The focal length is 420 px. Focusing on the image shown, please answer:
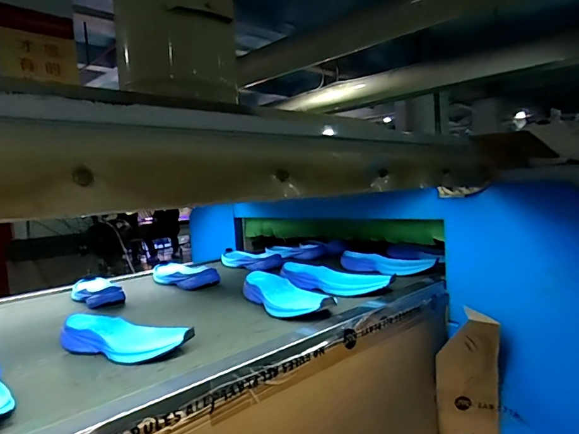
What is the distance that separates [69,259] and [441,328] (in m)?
1.761

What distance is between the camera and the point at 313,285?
3.208ft

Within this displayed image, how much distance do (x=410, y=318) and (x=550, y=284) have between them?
0.282m

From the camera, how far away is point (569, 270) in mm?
807

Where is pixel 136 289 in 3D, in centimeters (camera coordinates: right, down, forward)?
(-39.5, 18.7, 109.0)

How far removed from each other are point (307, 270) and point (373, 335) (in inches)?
11.27

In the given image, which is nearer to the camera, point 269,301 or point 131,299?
point 269,301

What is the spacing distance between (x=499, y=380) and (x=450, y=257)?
0.280 meters

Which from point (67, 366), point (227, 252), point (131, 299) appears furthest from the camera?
point (227, 252)

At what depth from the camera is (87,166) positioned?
333mm

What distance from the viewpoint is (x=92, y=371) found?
1.907ft

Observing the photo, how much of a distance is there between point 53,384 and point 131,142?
1.250ft

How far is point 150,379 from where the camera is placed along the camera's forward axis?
55.3 cm

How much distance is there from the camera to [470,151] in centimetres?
88.1

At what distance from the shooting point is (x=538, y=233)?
848mm

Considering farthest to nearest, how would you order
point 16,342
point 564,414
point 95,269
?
point 95,269, point 564,414, point 16,342

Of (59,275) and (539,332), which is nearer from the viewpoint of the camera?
(539,332)

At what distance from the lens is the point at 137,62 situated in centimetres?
90.4

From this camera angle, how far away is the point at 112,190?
1.137 feet

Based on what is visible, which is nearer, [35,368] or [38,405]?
[38,405]

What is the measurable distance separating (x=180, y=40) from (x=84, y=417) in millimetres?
717

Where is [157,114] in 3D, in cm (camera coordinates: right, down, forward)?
(-12.6, -9.8, 40.3)

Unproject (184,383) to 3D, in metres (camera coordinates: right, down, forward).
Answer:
(-0.135, 0.213, 0.542)
